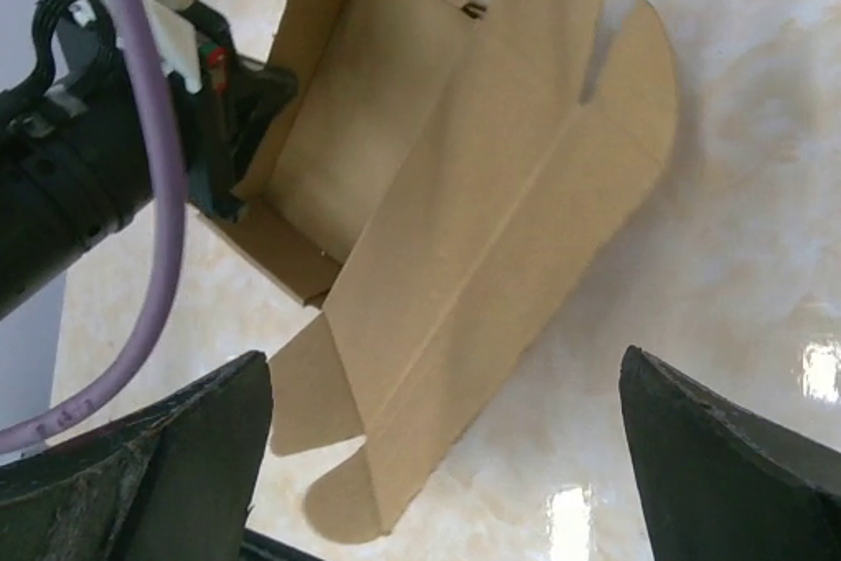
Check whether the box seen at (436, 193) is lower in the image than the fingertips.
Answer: no
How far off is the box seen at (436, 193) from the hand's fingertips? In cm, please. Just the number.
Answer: 14.7
